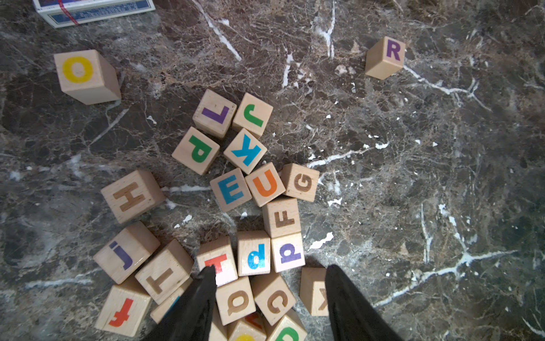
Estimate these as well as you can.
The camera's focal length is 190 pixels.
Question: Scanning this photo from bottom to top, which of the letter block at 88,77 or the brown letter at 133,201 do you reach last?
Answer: The letter block.

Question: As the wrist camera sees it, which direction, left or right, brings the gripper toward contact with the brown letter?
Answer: Left.

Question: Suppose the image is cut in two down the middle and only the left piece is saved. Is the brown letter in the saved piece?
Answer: Yes.

